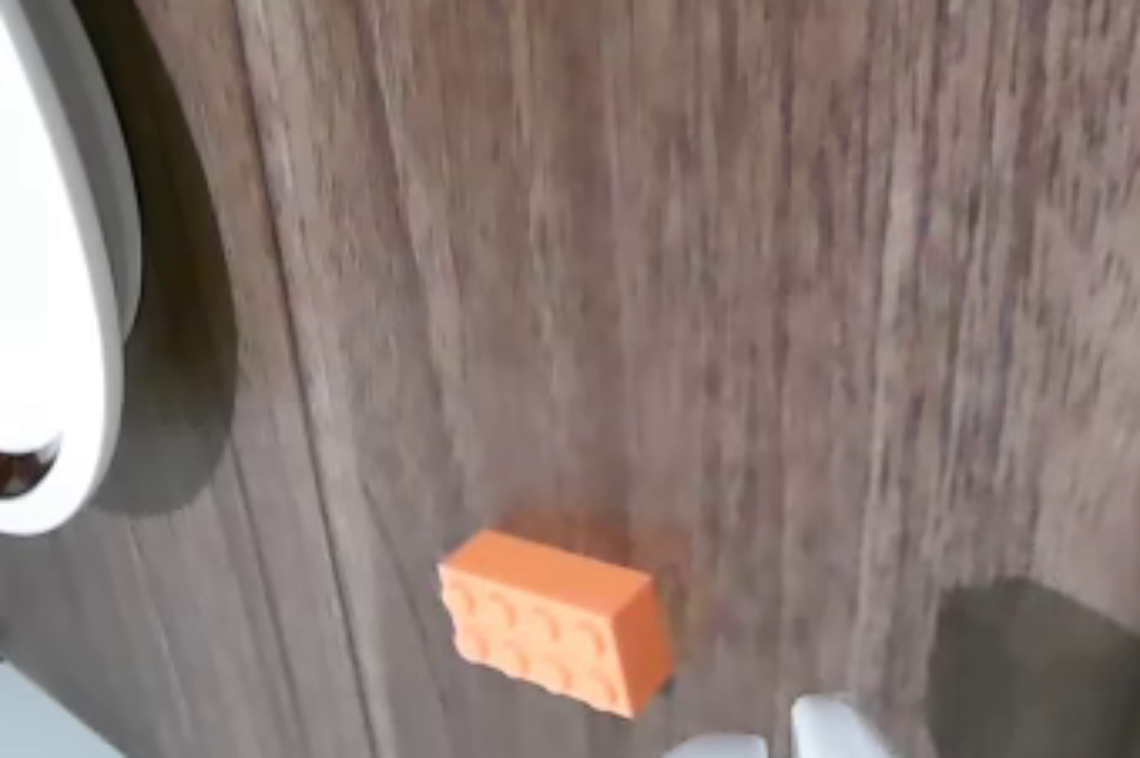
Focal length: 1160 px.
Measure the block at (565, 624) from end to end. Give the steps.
Actual size ~ 3.7 cm
Endpoints: (444, 591), (667, 653)
Apparent size = sqrt((667 - 444)**2 + (653 - 591)**2) = 231 px
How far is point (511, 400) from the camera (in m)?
0.17
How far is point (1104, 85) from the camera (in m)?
0.10
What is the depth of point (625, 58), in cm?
13.5
